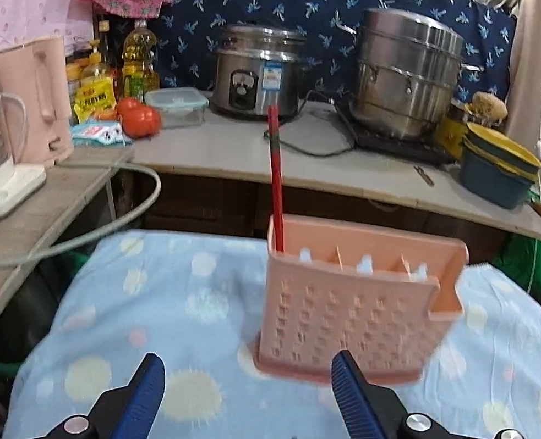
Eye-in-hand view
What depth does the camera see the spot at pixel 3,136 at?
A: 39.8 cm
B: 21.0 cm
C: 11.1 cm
A
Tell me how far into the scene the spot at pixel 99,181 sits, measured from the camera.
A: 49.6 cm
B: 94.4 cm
A
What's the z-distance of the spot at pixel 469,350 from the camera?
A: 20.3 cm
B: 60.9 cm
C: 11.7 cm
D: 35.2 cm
D
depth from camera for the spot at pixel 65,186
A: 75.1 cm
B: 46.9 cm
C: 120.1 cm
B
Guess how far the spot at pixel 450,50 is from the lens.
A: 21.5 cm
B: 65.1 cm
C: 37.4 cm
B
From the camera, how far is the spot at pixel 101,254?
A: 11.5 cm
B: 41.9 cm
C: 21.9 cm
B
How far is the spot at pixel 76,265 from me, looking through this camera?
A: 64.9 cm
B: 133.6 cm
A
